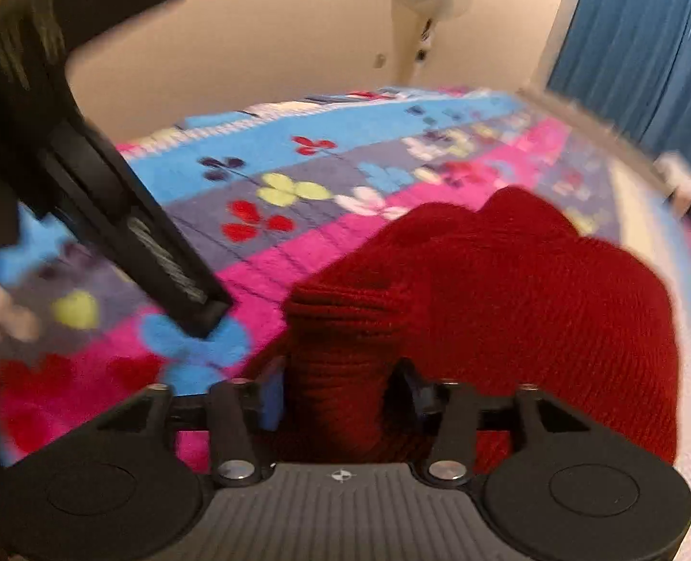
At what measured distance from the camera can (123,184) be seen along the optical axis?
0.089 metres

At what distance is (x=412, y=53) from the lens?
1.798 metres

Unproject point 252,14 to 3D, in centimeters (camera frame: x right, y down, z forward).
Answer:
(-35.5, -102.9, 107.7)

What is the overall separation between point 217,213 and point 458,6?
6.159ft

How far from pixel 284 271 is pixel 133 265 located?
171 millimetres

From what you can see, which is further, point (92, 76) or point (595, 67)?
point (595, 67)

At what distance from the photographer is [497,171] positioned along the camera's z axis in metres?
0.530

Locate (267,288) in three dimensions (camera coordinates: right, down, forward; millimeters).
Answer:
(-55, 6, 249)

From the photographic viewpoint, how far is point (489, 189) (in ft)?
1.537

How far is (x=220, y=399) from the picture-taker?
0.083m

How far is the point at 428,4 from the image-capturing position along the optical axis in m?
1.435

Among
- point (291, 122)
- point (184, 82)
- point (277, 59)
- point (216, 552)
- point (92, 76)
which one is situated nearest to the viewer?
point (216, 552)

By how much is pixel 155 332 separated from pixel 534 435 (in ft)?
0.704

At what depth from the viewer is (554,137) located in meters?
0.884

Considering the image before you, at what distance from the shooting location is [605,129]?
1459mm

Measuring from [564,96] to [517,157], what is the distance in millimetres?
1961

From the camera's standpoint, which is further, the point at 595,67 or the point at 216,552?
the point at 595,67
